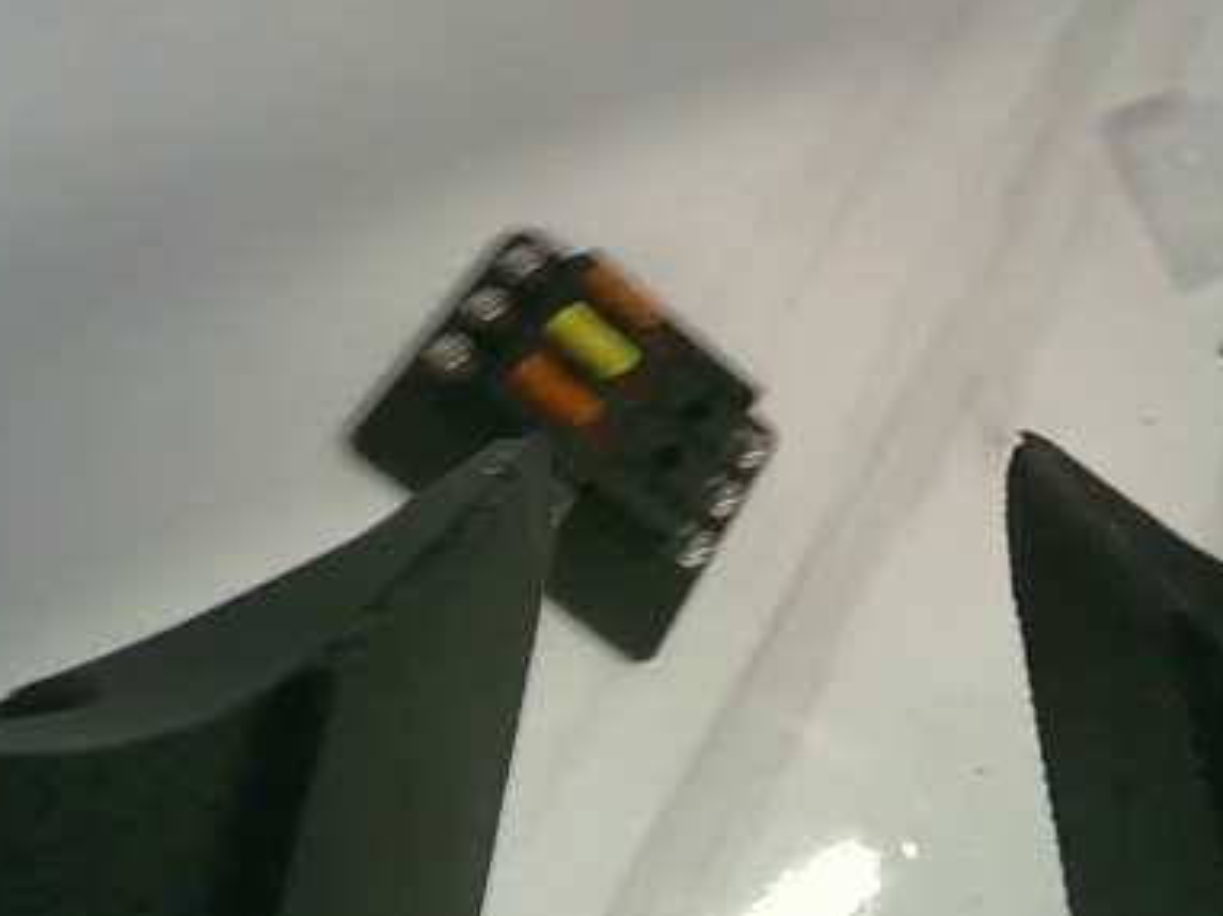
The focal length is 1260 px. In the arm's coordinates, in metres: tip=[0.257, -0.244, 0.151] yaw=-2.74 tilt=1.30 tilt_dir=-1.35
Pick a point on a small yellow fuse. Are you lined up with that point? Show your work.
Small yellow fuse: pixel (574, 328)
Going straight down, the gripper lands at: (381, 598)
Offset right in the image ≈ 0.029 m
Offset up in the image ≈ 0.057 m
Image right, in the arm's axes = (cos(yaw), sin(yaw)) = (cos(-2.74), sin(-2.74)) = (-0.920, -0.391)
Image up, in the arm's axes = (-sin(yaw), cos(yaw)) = (0.391, -0.920)
Move = offset right × image right + offset up × image up = 0.029 × (-0.920, -0.391) + 0.057 × (0.391, -0.920) = (-0.004, -0.064) m
New position = tip + move = (0.257, -0.244) + (-0.004, -0.064) = (0.253, -0.308) m
Length of the move = √((-0.004)² + (-0.064)²) = 0.064 m
Lined up (within 0.02 m)? 0.064 ≥ 0.02, so no
